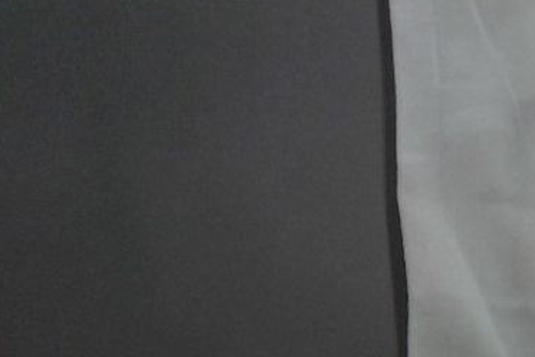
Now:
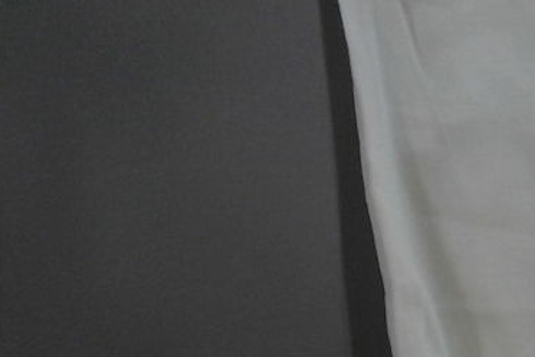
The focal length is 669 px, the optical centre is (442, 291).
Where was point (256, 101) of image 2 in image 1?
[300, 77]
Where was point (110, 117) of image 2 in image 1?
[140, 96]
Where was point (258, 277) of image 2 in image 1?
[302, 272]
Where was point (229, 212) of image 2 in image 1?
[270, 200]
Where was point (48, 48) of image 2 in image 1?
[72, 20]
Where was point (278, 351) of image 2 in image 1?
[324, 355]
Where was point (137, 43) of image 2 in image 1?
[169, 14]
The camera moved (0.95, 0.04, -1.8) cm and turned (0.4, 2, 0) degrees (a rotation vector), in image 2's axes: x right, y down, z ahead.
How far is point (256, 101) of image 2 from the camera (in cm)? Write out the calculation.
Match in image 1: (300, 77)
Lens distortion: small
With the camera's turn undone = (300, 77) rotated by (-0.4, -2, 0) degrees = (276, 80)
Shift in y = 80 - 101 = -21 px
Pixels from centre = 80 - 291 = -211 px
Depth = (focal length × move down - pixels from centre × move ahead) / shift = (669 × 0.04 - (-211) × (-1.8)) / (-21) = (26.76 - 379.8) / (-21) = -353.04 / (-21) = 16.8 cm
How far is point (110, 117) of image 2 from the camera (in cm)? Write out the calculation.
Match in image 1: (140, 96)
Lens distortion: small
With the camera's turn undone = (140, 96) rotated by (-0.4, -2, 0) degrees = (112, 98)
Shift in y = 98 - 117 = -19 px
Pixels from centre = 98 - 291 = -193 px
Depth = (focal length × move down - pixels from centre × move ahead) / shift = (669 × 0.04 - (-193) × (-1.8)) / (-19) = (26.76 - 347.4) / (-19) = -320.64 / (-19) = 16.9 cm
